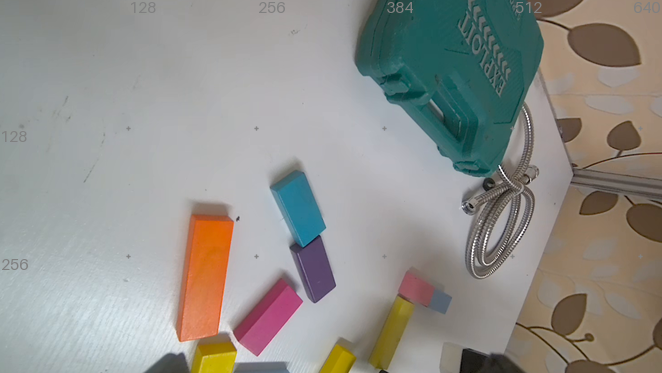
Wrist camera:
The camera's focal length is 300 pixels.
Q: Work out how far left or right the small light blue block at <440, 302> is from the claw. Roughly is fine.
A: Right 15 centimetres
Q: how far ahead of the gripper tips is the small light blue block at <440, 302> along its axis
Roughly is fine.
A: About 27 centimetres
